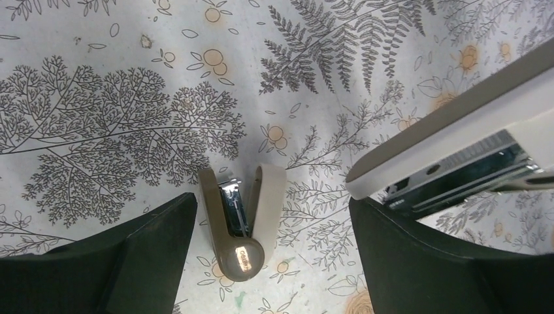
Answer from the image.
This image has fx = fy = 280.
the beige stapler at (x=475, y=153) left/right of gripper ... Right.
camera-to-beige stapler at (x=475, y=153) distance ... 0.097 m.
